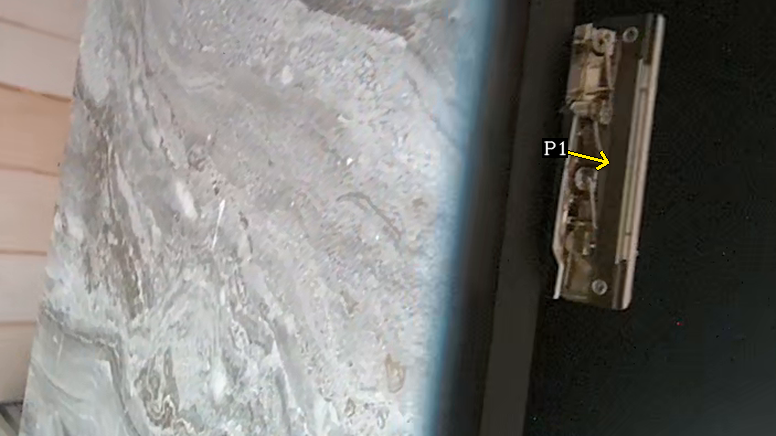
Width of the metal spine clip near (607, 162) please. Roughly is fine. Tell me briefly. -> The metal spine clip near (607, 162): about 3 cm.
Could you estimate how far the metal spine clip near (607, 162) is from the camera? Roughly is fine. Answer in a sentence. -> I'd say 27 cm.
